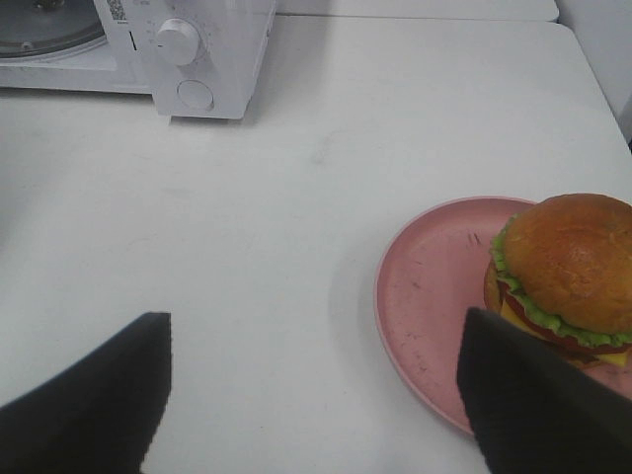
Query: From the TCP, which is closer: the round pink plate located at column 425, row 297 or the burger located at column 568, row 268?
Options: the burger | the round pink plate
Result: the burger
